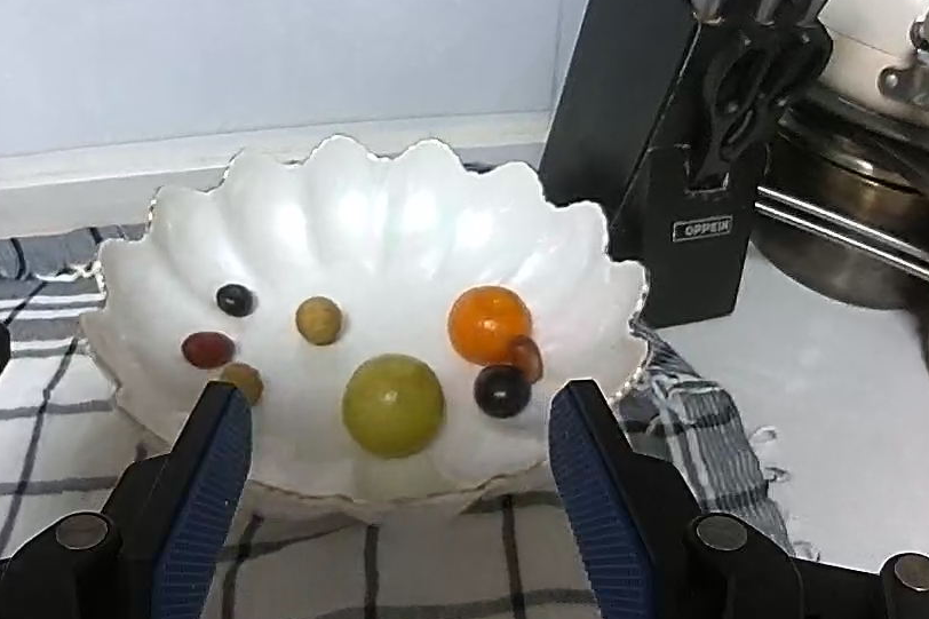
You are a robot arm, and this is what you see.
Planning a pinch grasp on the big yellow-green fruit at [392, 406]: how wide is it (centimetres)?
around 4.6 cm
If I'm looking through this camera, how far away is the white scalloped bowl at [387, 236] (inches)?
around 18.0 in
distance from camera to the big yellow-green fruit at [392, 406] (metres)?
around 0.305 m
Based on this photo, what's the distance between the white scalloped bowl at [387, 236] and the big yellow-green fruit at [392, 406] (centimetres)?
around 16.6 cm
